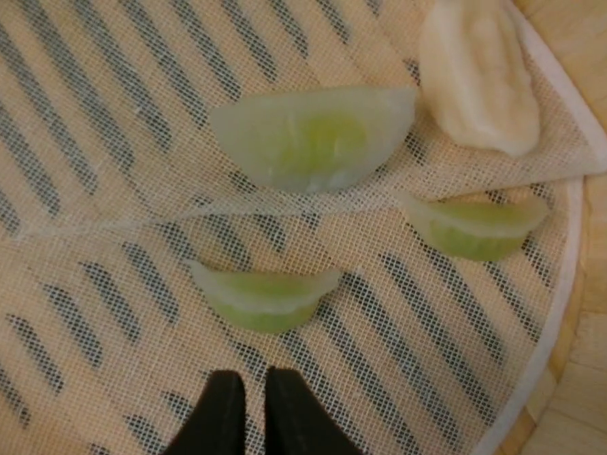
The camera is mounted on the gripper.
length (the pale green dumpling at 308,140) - 6.1 centimetres
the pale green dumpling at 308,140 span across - 3.3 centimetres
